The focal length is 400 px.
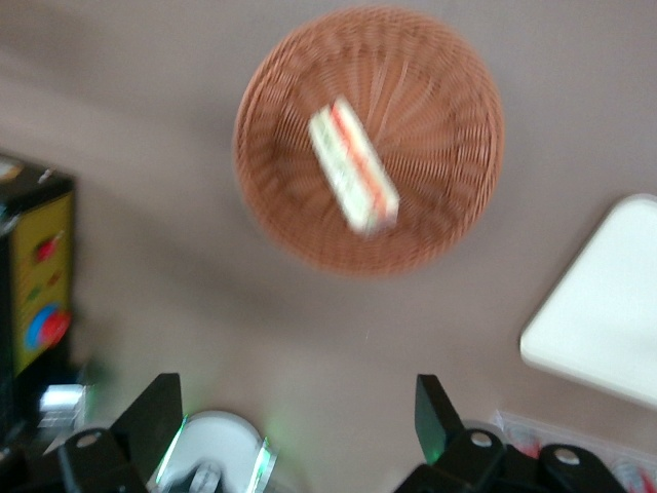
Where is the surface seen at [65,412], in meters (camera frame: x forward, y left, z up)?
(0.614, 0.413, -0.249)

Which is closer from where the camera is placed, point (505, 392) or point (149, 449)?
point (149, 449)

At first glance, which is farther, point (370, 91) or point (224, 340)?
point (224, 340)

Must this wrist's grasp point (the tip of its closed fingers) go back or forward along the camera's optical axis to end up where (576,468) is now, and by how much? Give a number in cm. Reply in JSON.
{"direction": "back", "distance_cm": 7.3}

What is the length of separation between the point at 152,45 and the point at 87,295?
376 millimetres

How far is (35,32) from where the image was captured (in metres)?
0.455

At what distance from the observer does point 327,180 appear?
49.1 centimetres

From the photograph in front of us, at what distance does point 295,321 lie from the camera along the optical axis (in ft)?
1.973

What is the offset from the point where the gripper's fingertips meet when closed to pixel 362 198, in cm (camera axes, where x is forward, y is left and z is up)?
(22.4, -4.3, 10.4)

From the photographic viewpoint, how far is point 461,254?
0.538 meters

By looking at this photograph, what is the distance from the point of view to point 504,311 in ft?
1.878

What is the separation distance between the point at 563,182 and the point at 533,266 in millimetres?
118

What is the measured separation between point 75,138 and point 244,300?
30.5cm

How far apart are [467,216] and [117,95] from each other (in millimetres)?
442

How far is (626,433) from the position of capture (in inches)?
25.77

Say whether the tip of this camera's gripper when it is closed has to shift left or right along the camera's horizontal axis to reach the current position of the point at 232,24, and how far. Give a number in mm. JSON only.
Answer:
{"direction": "left", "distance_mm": 97}

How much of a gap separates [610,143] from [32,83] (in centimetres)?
69.4

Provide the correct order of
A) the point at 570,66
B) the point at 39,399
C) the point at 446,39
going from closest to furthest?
the point at 446,39 → the point at 570,66 → the point at 39,399

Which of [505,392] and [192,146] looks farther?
[505,392]

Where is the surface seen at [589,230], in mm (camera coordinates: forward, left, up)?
(514, -336, 28)

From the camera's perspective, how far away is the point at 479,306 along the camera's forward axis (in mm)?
572

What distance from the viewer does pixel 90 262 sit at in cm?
57.7

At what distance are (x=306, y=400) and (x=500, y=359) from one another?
0.318 m

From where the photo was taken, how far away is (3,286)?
17.68 inches

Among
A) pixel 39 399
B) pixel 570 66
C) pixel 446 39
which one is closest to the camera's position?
pixel 446 39

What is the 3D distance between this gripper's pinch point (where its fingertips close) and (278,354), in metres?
0.484

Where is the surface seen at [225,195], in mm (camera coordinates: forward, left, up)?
(524, 139, 74)
